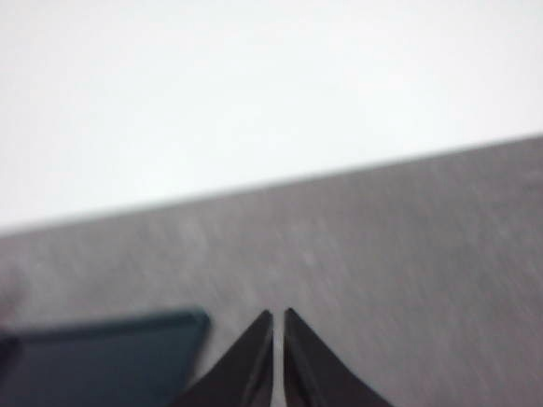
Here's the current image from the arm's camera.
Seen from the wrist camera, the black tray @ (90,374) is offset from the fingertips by 7 in to the left.
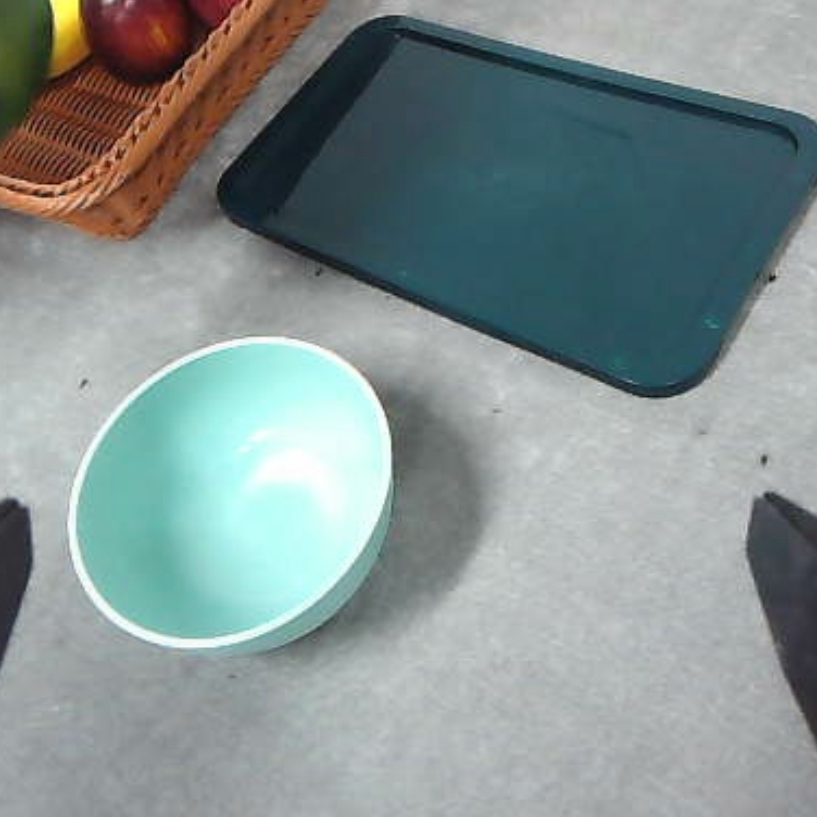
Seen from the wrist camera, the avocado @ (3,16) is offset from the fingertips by 5 in to the left.
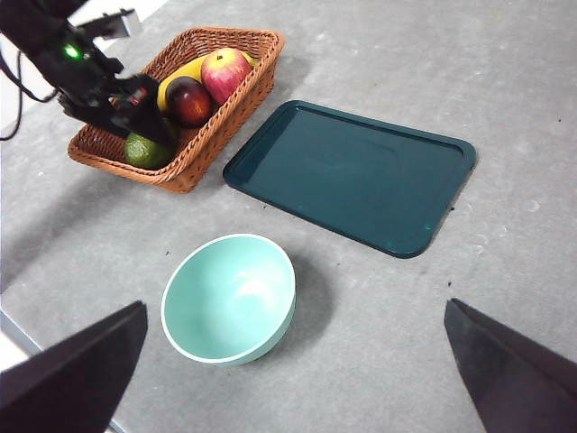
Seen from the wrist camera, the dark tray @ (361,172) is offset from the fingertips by 3 in to the right.
